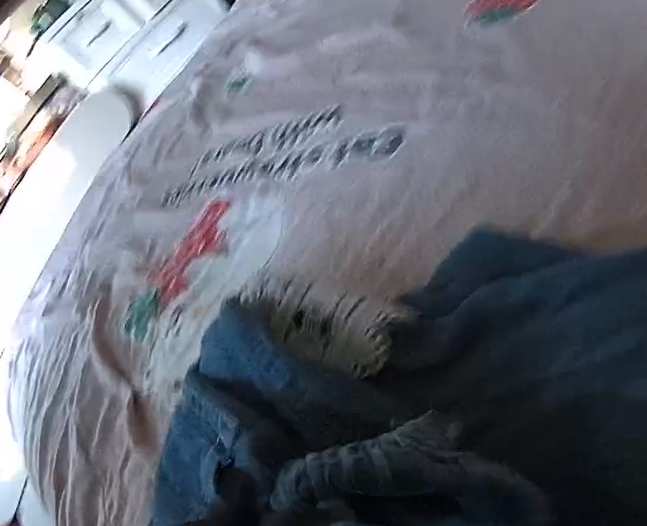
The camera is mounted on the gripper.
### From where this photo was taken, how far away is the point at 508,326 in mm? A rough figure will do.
136 mm

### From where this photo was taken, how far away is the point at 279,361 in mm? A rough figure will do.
156 mm

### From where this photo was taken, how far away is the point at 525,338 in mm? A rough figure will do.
131 mm

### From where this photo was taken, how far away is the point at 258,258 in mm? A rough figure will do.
297 mm

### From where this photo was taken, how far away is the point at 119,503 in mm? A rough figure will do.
258 mm

